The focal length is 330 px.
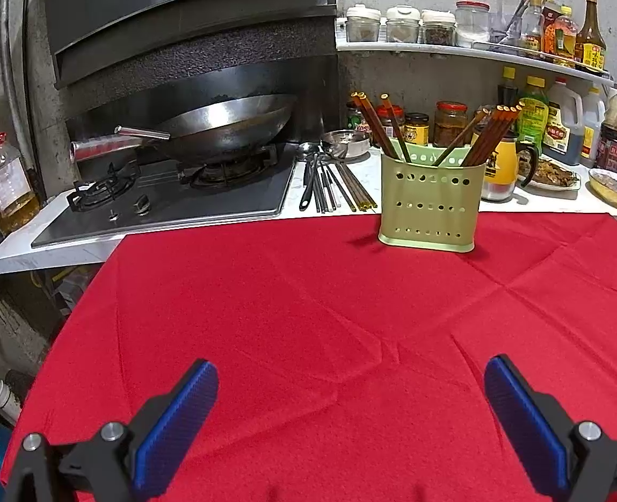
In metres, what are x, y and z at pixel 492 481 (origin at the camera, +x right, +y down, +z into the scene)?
(0.141, 0.184, 0.186)

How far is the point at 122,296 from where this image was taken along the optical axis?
17.17 inches

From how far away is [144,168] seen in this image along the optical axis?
36.94 inches

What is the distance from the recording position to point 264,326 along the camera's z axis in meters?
0.366

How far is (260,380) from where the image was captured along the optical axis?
0.307 metres

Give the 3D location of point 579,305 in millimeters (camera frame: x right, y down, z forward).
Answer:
(345, 65, 317)

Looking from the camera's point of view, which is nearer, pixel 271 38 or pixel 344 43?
pixel 344 43

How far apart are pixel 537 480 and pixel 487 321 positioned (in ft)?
1.018

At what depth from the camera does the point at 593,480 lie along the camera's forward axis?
0.120 feet

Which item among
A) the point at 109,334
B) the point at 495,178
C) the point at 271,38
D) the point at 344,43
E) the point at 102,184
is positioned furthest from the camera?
the point at 102,184

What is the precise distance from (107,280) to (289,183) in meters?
0.412

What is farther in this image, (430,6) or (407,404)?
(430,6)

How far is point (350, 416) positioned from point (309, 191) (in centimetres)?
46.8

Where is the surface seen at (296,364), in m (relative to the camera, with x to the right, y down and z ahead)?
(-0.014, 0.113, 0.319)

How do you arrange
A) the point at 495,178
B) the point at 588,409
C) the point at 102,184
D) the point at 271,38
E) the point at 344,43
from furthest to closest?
the point at 102,184 > the point at 271,38 > the point at 344,43 > the point at 495,178 > the point at 588,409

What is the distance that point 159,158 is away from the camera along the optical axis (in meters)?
0.961

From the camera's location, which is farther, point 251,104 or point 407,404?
point 251,104

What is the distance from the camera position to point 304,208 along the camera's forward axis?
1.956ft

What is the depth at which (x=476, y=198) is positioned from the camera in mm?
391

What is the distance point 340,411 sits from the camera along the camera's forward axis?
0.269 meters

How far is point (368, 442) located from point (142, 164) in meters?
1.046

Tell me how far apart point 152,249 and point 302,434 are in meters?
0.418

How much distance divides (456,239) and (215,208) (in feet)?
1.419
